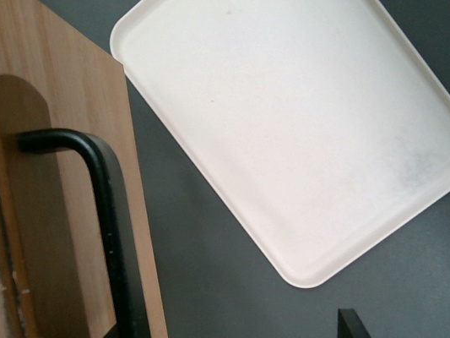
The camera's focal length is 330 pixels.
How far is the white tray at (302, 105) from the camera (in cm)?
36.5
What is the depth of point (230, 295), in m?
0.40
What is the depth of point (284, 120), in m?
0.37
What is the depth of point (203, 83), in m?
0.38
